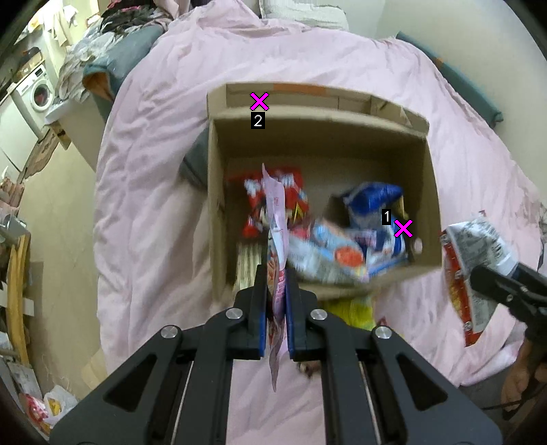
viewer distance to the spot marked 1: 289 millimeters.
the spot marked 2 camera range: 333 millimeters.
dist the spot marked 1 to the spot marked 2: 323 millimeters.
